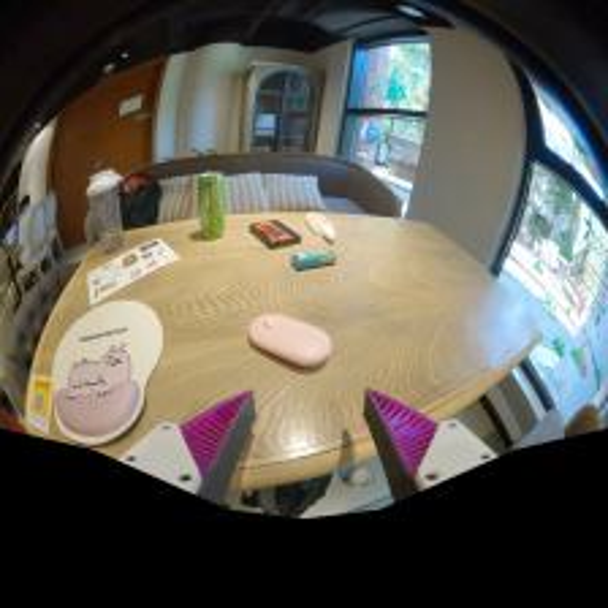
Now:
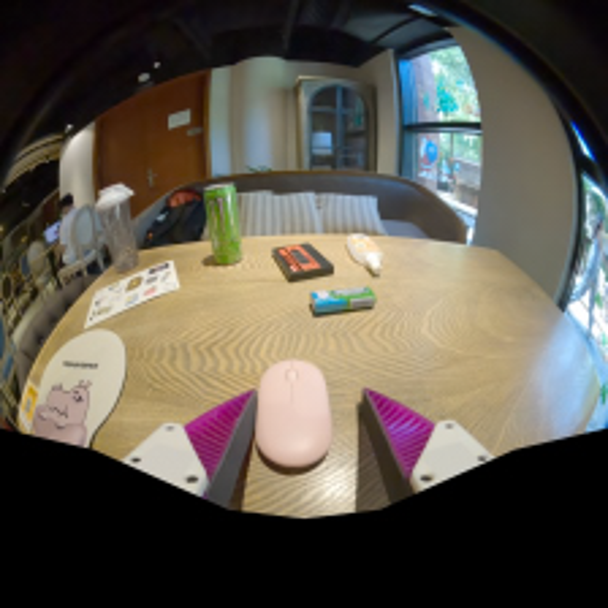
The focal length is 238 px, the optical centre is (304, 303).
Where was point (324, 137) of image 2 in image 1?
[268, 118]
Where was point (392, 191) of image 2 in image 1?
[332, 171]
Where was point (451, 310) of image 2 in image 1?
[389, 265]
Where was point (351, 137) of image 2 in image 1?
[292, 118]
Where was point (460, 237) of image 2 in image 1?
[394, 211]
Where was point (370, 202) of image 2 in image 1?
[311, 181]
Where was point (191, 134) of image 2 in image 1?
[140, 119]
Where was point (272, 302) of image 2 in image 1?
[263, 263]
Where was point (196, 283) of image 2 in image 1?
[194, 254]
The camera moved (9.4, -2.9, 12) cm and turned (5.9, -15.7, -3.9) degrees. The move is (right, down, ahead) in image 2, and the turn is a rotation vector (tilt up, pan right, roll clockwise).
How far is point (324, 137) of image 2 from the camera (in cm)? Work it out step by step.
Match in image 1: (268, 118)
Lens distortion: too large to triangulate
Depth ≈ 200.5 cm
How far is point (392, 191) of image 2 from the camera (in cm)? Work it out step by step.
Match in image 1: (332, 171)
Lens distortion: too large to triangulate
Depth ≈ 130.2 cm
